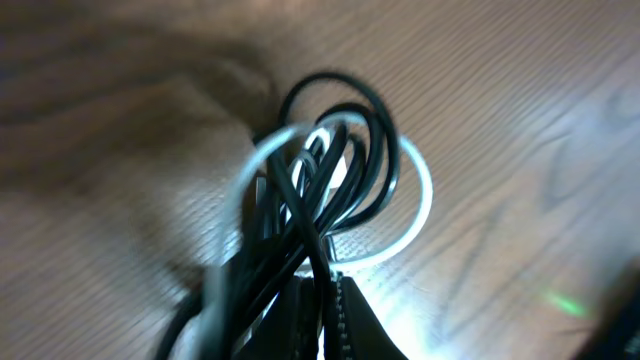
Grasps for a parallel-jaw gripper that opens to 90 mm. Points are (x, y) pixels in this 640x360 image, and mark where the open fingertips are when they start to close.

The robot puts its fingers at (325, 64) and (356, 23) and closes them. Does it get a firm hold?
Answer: No

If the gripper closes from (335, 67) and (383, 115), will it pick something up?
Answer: Yes

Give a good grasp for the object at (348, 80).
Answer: [[341, 108], [370, 66]]

